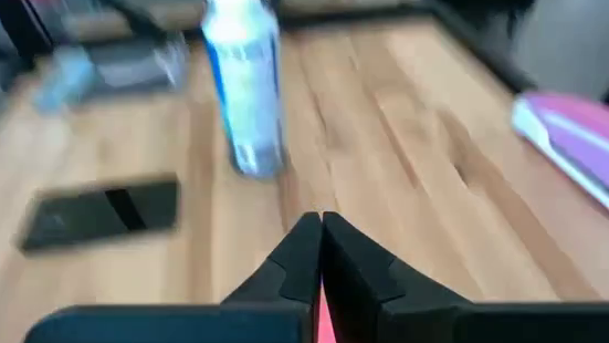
Pixel (166,82) vs pixel (570,269): is the first one nearer the camera? Yes or no?
no
depth of pixel (145,131)
(in centimeters)
46 cm
Range to pixel (186,155), in centimeters?
42 cm
